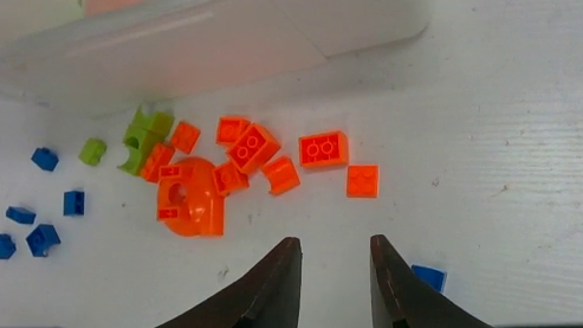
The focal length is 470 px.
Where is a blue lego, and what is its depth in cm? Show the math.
Pixel: (43, 238)
Opposite edges: (32, 251), (54, 228)
Size in the image = sqrt((54 - 32)**2 + (251 - 228)**2) = 32 px
Real size ~ 2.0 cm
Depth = focal length * real size / size in the image = 470 * 2.0 / 32 = 29.4 cm
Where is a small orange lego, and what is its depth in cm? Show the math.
Pixel: (363, 177)
Opposite edges: (363, 165), (363, 197)
Size in the image = 197 - 165 = 32 px
Real size ~ 1.6 cm
Depth = focal length * real size / size in the image = 470 * 1.6 / 32 = 23.5 cm
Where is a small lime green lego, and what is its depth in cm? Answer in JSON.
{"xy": [95, 147], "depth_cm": 30.1}
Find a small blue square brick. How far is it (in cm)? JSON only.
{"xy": [73, 200], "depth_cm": 30.0}
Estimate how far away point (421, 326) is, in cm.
7.7
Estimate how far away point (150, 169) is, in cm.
28.0
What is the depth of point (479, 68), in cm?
23.0
